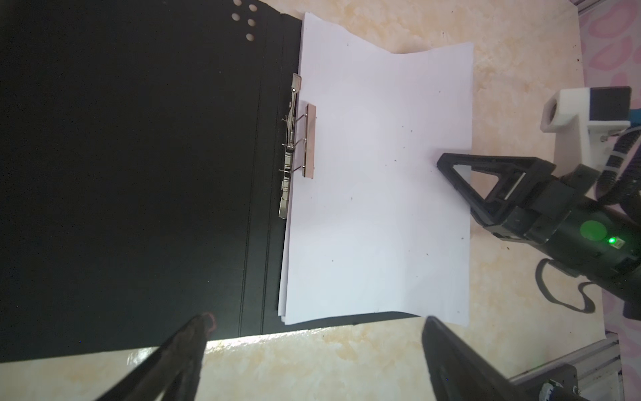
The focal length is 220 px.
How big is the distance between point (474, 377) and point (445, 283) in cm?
28.3

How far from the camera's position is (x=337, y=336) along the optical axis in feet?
0.791

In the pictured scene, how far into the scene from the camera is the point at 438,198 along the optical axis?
319 millimetres

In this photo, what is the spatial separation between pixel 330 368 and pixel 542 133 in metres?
0.552

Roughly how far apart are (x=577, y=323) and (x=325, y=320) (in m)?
0.546

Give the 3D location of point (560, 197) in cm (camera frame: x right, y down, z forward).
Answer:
(19.6, -0.2, 19.0)

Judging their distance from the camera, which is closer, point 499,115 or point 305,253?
point 305,253

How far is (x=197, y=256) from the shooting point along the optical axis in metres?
0.191

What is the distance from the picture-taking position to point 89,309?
160 mm

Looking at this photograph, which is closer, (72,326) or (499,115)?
(72,326)

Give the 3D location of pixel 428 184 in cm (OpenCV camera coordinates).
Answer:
(14.7, -2.1, 31.3)

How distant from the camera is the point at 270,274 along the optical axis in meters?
0.216

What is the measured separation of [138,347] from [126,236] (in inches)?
3.21

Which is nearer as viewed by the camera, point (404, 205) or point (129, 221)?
point (129, 221)

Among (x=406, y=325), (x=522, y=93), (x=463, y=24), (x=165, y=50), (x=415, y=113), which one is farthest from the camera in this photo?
(x=522, y=93)

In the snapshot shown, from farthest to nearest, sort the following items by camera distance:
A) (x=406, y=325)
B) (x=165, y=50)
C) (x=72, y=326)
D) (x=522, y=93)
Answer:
(x=522, y=93), (x=406, y=325), (x=165, y=50), (x=72, y=326)

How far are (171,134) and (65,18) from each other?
105 mm

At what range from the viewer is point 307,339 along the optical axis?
0.746 feet

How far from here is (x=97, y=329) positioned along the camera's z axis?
161 millimetres

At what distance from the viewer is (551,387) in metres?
0.363

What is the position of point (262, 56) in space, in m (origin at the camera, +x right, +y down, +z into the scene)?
(-0.060, -0.137, 0.228)

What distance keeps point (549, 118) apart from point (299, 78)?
0.262 metres

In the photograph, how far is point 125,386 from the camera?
60 millimetres
